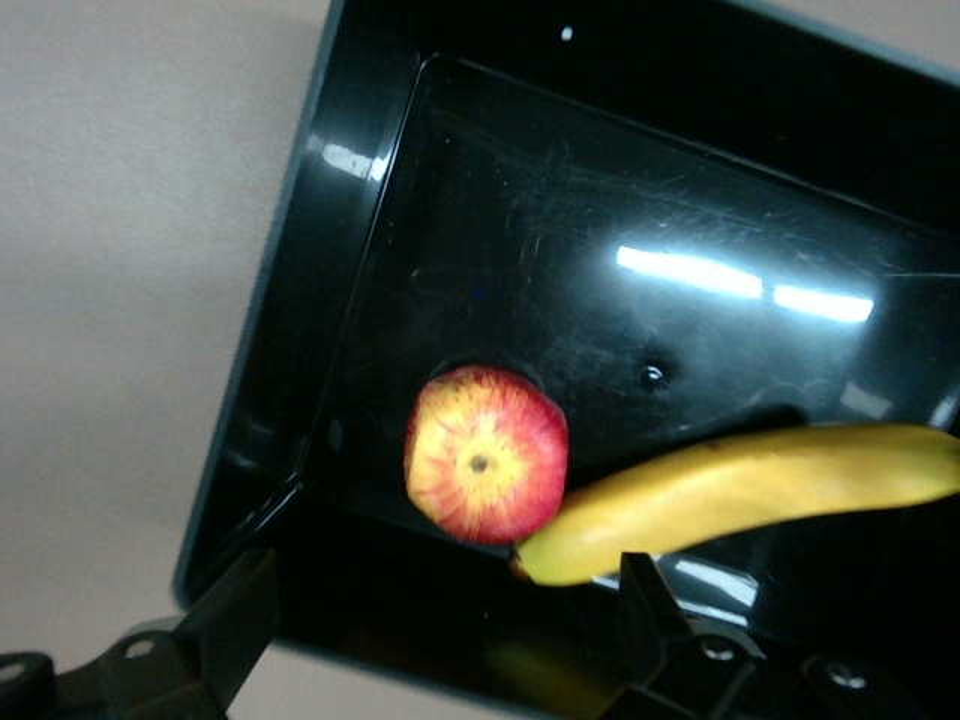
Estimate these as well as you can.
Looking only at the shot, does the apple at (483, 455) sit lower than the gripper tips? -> no
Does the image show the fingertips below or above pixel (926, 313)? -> below
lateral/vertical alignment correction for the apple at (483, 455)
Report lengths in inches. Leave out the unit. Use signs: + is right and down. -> +0.4, -1.0
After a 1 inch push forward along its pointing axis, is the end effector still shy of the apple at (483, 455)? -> yes
